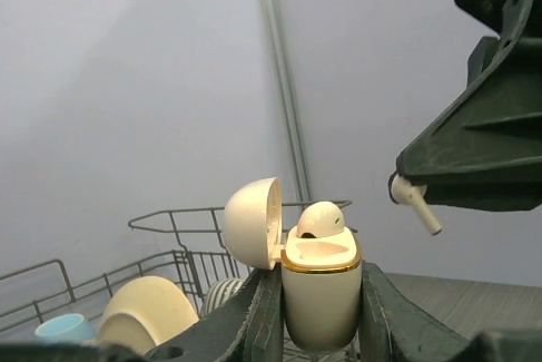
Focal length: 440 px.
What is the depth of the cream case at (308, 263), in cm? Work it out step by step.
Physical size ≈ 5.1 cm
Edges: (250, 183), (355, 329)
Apparent size = √((355 − 250)² + (329 − 183)²) = 180 px
Depth = focal length × physical size ÷ apparent size = 440 × 5.1 ÷ 180 = 12.5 cm
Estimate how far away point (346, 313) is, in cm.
12.0
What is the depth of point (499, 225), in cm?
80.4
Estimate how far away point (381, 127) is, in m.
0.895
